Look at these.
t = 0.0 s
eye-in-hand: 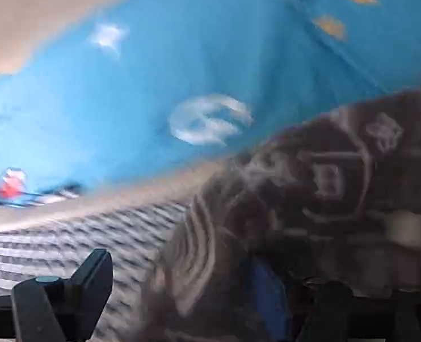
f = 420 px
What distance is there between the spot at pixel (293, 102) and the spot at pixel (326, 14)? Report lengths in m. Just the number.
0.076

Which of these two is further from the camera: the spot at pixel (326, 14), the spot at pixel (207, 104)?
spot at pixel (207, 104)

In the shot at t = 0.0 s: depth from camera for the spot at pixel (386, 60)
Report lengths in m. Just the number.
0.289

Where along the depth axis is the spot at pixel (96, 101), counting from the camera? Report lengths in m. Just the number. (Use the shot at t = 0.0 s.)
0.423

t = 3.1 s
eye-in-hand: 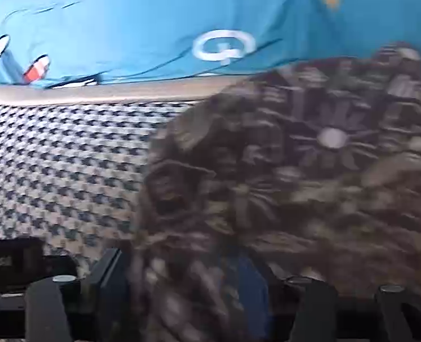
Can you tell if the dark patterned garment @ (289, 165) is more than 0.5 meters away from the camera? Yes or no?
No

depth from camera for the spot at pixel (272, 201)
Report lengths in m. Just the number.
0.256

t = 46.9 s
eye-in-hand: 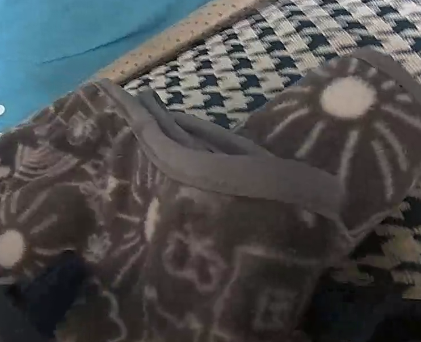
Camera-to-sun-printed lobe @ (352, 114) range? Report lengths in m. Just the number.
0.118

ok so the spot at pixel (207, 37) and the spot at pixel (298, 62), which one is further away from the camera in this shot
spot at pixel (207, 37)

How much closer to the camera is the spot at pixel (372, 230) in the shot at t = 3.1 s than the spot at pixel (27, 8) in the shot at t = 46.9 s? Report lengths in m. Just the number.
0.118

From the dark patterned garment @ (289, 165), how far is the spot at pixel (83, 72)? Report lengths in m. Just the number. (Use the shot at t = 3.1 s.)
0.408

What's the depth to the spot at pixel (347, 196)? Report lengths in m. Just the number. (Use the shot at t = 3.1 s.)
0.248

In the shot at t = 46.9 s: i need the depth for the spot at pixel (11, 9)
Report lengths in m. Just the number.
0.343

